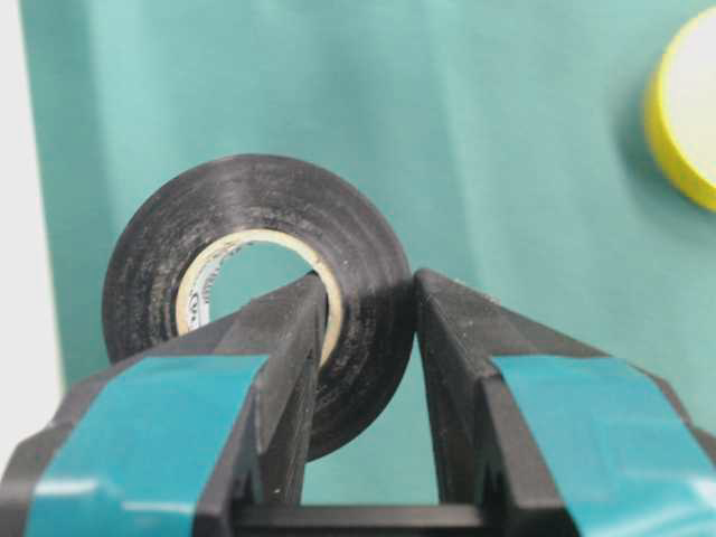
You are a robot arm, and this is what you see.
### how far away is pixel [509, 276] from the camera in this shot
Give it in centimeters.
Roughly 25.9 centimeters

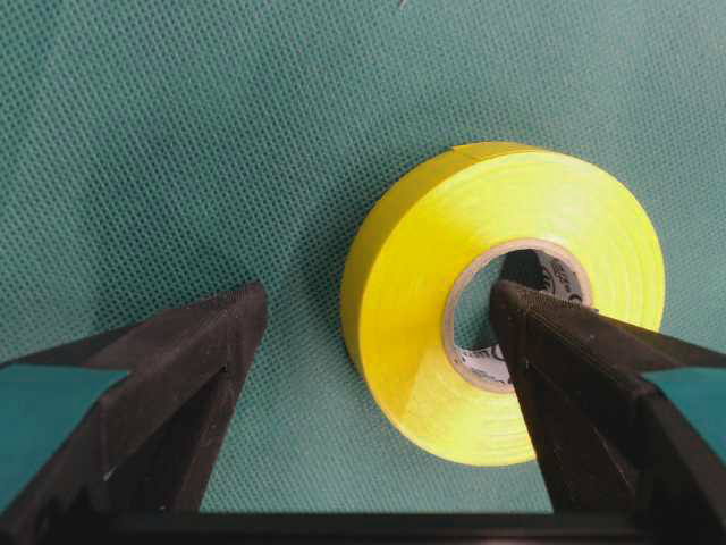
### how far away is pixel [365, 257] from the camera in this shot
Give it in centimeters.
Roughly 16.1 centimeters

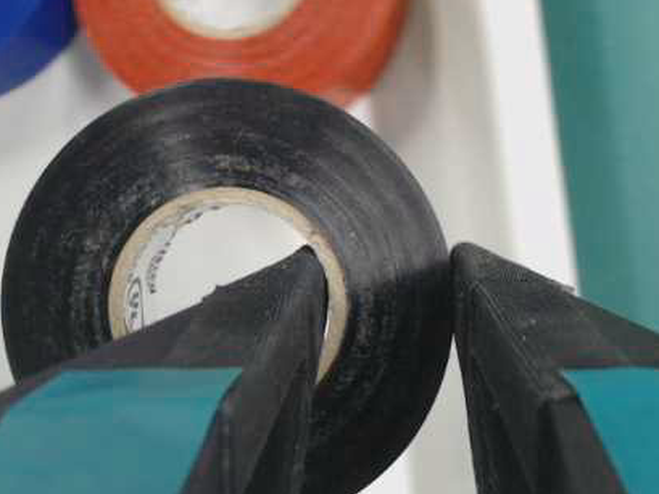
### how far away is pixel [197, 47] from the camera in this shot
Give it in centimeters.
Roughly 22.5 centimeters

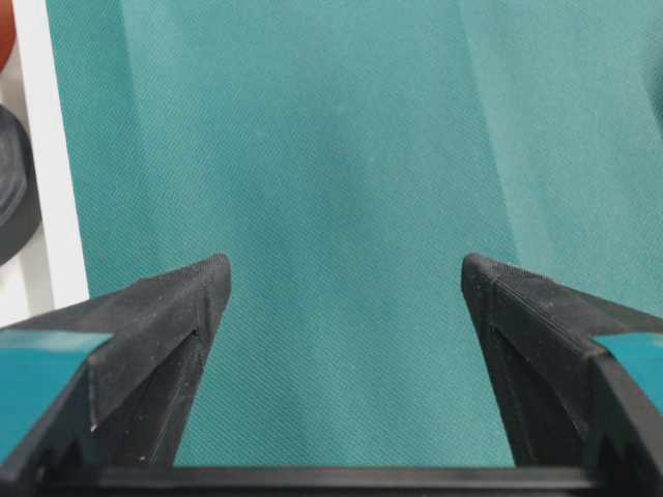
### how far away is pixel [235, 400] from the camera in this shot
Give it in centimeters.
Roughly 23.5 centimeters

